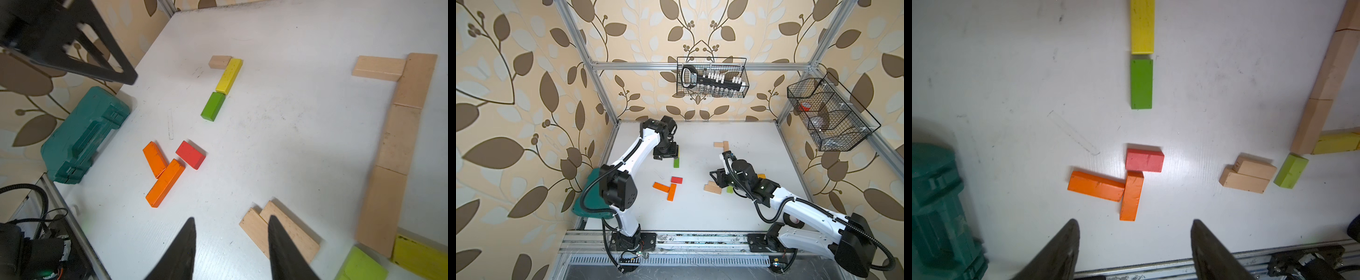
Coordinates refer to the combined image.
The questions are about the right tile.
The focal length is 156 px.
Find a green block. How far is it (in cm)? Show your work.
Pixel: (1141, 83)
Endpoints: (1130, 82), (1152, 82)
Size in pixels = 1152 - 1130 = 22 px
Actual size ≈ 3.0 cm
Distance = focal length × actual size / size in pixels = 156 × 3.0 / 22 = 21.3 cm
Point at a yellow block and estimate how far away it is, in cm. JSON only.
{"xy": [1142, 26], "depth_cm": 19.0}
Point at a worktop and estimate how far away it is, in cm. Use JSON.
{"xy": [984, 72], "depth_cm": 19.8}
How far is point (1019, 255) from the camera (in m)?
0.300
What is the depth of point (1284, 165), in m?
0.293
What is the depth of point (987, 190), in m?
0.249
